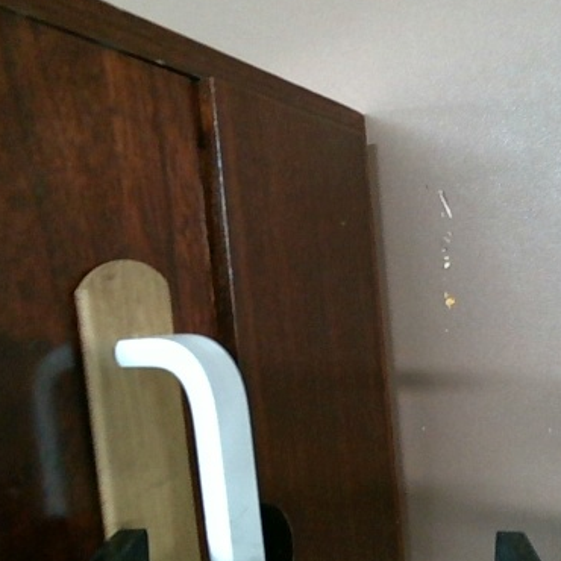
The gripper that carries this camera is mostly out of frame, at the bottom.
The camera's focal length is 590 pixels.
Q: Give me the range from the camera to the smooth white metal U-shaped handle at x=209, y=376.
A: Approximately 140 mm.
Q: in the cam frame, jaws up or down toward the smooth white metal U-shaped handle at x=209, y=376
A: Up.
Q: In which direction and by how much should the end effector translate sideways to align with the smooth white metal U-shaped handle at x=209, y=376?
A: 26 mm left.
